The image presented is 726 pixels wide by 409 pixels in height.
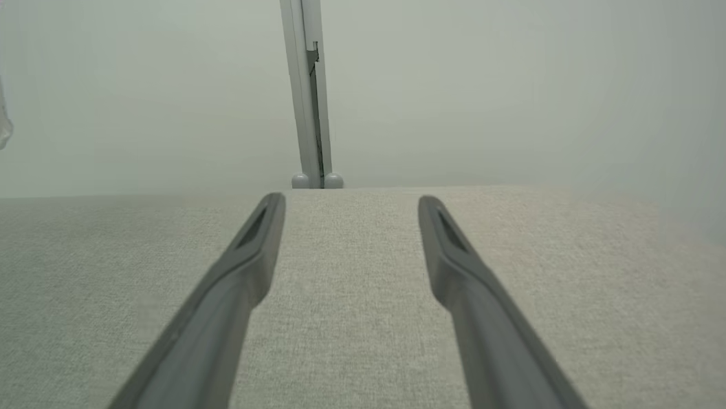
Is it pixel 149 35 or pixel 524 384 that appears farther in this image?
pixel 149 35

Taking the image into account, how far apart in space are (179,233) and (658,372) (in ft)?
1.246

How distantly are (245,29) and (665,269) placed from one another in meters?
0.644

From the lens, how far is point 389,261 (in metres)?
0.280

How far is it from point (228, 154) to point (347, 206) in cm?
42.6

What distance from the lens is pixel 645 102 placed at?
1.971ft

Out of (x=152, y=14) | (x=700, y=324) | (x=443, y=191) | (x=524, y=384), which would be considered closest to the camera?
(x=524, y=384)

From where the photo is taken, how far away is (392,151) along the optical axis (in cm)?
67.4

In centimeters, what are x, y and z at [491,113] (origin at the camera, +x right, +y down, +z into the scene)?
(24.1, -17.2, 62.5)

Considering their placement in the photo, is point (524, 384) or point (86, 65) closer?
point (524, 384)

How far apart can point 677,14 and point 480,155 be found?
1.270 feet

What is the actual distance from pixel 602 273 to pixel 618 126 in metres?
0.507

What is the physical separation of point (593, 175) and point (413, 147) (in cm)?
37.4

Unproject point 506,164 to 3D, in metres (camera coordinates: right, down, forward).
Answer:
(0.288, -0.082, 0.678)

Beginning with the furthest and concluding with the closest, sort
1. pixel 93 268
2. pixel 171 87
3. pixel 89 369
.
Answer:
pixel 171 87
pixel 93 268
pixel 89 369

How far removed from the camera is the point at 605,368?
199 mm

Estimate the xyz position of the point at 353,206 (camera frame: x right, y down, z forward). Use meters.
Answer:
(-0.010, 0.002, 0.371)

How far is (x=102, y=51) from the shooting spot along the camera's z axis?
588 mm

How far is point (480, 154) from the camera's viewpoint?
26.41 inches

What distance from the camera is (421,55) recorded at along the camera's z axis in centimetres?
57.5

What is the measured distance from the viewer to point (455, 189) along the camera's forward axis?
0.421 metres

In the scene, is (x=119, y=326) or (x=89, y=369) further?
(x=119, y=326)

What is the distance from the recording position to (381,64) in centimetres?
58.6
